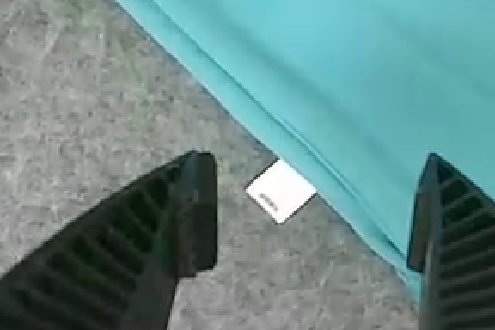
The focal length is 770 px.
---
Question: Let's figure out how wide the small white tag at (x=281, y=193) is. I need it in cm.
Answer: 1.4

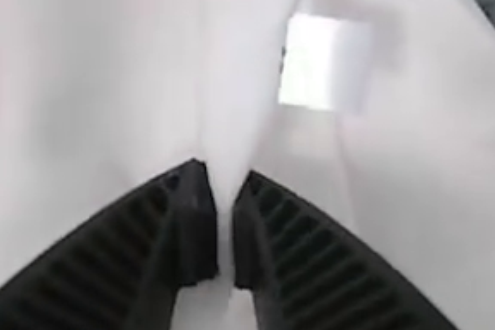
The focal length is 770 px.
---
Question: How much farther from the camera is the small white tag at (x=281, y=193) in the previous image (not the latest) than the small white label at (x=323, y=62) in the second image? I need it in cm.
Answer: 7.8

